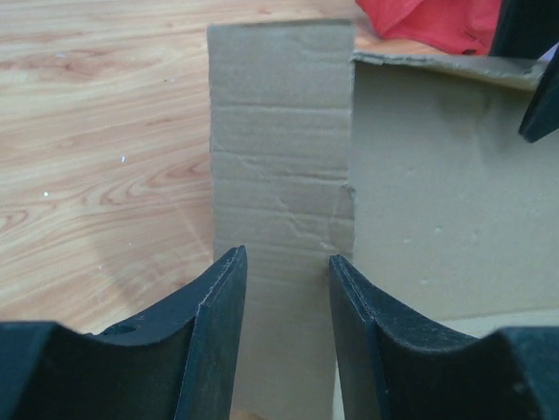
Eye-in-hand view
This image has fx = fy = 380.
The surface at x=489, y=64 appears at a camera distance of 177 millimeters.
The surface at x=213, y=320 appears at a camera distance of 88 millimeters.
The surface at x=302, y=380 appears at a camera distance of 159 millimeters.
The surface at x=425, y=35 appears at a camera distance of 582 millimeters.
